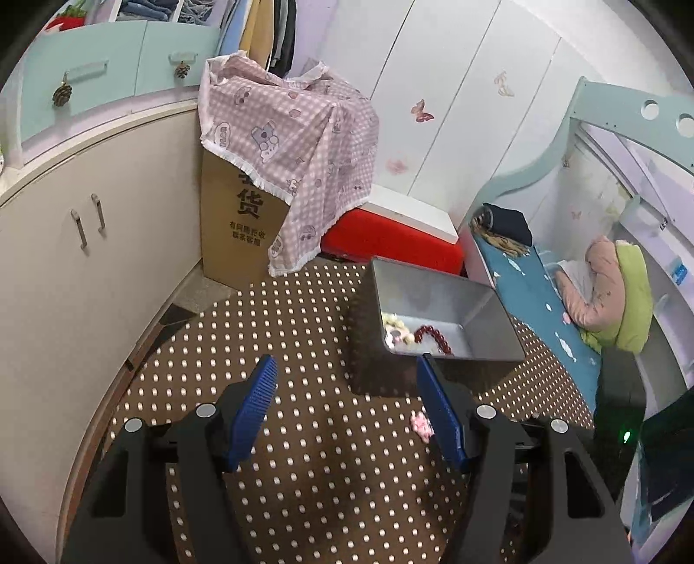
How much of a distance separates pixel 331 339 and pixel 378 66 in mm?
1433

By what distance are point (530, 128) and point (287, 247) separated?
1467 millimetres

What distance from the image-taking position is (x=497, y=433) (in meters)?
0.061

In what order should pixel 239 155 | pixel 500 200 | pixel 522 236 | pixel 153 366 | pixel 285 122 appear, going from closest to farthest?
1. pixel 153 366
2. pixel 285 122
3. pixel 239 155
4. pixel 522 236
5. pixel 500 200

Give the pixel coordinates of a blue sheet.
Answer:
(542, 304)

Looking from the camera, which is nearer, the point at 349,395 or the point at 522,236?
the point at 349,395

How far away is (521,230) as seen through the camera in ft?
3.997

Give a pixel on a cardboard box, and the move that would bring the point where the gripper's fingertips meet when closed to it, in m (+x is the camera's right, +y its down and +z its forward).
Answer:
(239, 234), offset (-0.417, -0.248, 0.822)

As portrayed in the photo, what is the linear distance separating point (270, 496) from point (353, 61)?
158.1 centimetres

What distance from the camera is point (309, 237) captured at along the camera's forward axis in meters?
0.802

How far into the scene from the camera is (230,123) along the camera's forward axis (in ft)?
2.129

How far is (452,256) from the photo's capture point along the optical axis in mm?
1300

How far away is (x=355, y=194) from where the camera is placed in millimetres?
1186

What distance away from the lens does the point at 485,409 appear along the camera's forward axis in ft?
0.233

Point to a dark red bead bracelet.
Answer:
(434, 334)

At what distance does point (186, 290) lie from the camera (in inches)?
40.88

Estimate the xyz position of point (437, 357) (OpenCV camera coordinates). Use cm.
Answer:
(5.9, 4.4, 16.7)

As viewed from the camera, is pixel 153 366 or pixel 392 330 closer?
pixel 153 366

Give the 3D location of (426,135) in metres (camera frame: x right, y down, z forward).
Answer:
(0.420, -0.839, 1.234)

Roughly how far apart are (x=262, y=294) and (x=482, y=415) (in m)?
0.220

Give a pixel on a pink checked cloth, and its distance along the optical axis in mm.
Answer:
(295, 143), 647 mm
